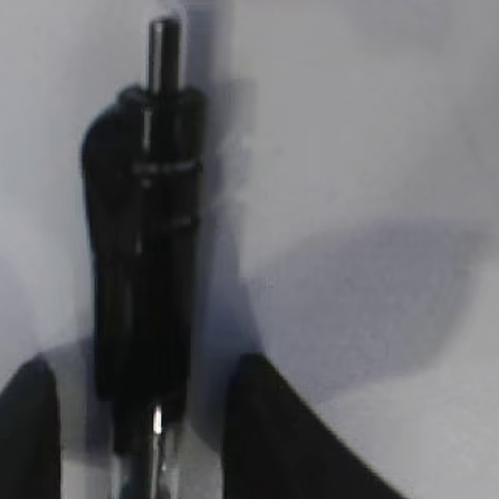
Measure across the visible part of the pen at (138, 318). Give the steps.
True size ≈ 1.3 cm
Opposite edges: (95, 316), (191, 322)
Apparent size = √((191 - 95)² + (322 - 316)²) = 96 px
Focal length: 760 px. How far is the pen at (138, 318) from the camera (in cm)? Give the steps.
Depth = focal length × true size / apparent size = 760 × 1.3 / 96 = 10.3 cm
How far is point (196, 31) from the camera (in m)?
0.096
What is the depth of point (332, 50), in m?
0.095
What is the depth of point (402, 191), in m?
0.102
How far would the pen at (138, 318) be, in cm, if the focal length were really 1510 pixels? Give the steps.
Depth = focal length × true size / apparent size = 1510 × 1.3 / 96 = 20.4 cm
